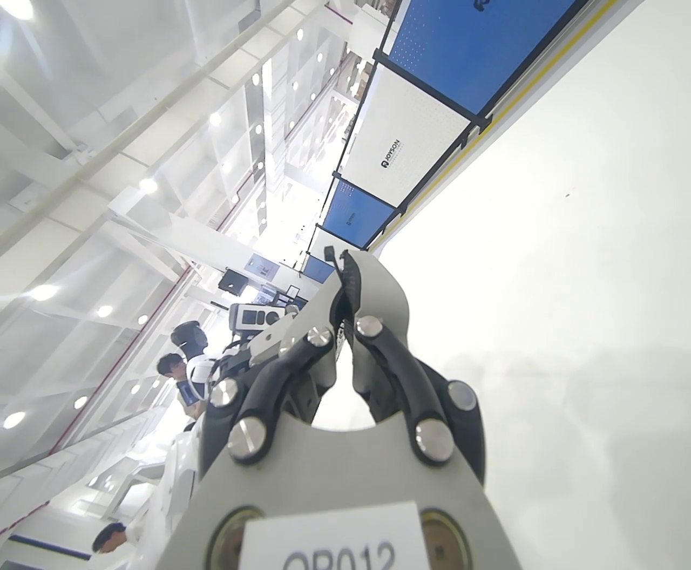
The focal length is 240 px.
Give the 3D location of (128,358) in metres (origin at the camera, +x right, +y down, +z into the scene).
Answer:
(-4.061, 1.580, 4.159)

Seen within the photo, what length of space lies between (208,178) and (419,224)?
4.91 meters

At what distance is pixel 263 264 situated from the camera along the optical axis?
13.630 ft

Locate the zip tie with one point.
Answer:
[334, 264]

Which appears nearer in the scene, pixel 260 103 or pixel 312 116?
pixel 260 103

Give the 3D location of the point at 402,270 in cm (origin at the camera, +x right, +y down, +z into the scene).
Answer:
(8.6, 0.7, 52.9)

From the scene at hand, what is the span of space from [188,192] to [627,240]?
5095 mm

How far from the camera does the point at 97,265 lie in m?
3.43

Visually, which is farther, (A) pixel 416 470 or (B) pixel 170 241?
(B) pixel 170 241

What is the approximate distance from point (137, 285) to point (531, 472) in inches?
225.40

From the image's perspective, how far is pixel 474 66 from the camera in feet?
5.07

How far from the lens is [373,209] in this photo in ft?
10.12

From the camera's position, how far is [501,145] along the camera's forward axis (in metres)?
0.39

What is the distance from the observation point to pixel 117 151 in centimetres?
299.5

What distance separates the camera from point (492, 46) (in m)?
1.43

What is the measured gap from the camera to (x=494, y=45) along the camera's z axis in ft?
4.67

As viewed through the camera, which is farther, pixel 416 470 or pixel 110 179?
pixel 110 179

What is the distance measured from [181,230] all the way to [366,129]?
11.249ft
